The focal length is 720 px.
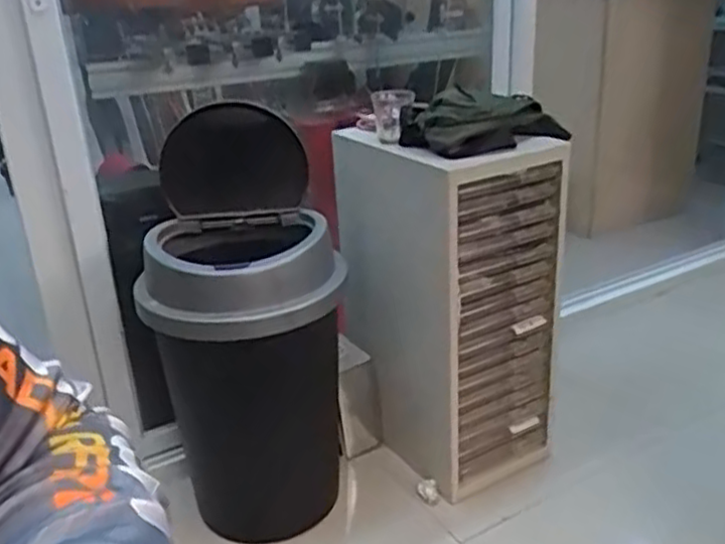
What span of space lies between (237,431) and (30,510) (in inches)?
43.48

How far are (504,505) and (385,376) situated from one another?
0.36 metres

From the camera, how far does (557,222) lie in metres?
1.36

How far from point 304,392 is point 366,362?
31.3 centimetres

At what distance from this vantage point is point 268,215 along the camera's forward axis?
4.380 ft

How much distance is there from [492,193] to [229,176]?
489mm

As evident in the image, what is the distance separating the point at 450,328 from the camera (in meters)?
1.31

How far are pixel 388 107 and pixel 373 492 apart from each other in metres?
0.84

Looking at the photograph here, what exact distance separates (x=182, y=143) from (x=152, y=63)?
48.9 centimetres

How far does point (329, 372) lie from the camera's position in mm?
1246

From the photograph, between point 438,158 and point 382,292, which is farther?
point 382,292

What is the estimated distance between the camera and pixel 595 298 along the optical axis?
6.856 ft

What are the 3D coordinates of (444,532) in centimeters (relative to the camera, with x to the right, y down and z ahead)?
(16.1, 51.0, 140.4)

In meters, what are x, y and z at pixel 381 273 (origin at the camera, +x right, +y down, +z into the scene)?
(0.037, 0.003, 1.431)

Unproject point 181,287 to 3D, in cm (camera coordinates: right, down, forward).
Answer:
(-30.0, 2.6, 118.7)

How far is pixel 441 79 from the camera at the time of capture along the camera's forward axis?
254.4 centimetres

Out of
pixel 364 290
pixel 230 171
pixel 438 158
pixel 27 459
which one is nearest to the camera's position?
pixel 27 459

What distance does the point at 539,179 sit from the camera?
4.249 feet

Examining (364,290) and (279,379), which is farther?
(364,290)

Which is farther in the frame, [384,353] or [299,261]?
[384,353]

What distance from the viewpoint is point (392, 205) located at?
4.338ft

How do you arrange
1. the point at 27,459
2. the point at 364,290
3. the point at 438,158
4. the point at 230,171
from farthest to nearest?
the point at 364,290 > the point at 230,171 > the point at 438,158 > the point at 27,459

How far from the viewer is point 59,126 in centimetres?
121.4
